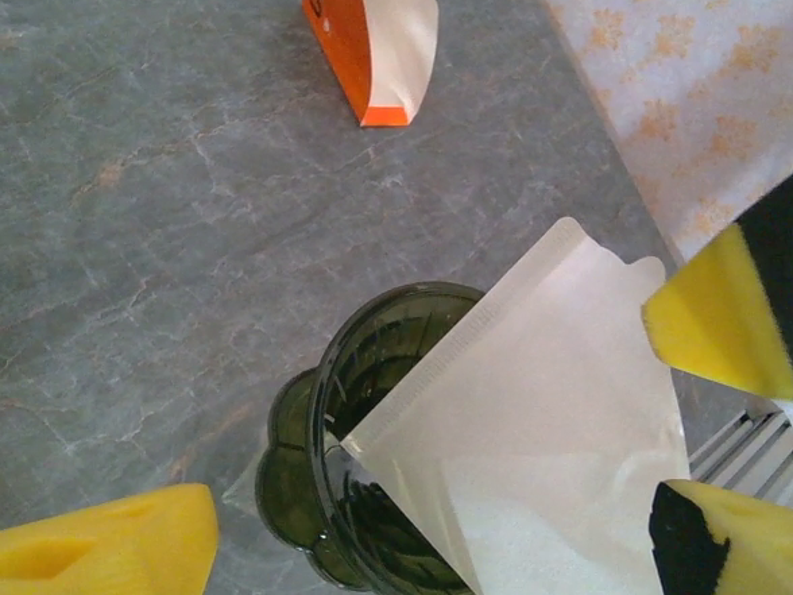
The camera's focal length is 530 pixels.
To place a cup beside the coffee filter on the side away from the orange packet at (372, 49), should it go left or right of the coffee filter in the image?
right

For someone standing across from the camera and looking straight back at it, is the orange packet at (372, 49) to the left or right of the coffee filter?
right

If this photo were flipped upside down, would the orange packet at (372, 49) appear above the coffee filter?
no

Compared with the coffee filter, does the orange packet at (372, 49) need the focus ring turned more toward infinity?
yes

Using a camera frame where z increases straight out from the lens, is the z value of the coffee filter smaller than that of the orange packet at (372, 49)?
yes

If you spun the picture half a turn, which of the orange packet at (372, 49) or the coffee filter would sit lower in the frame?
the orange packet

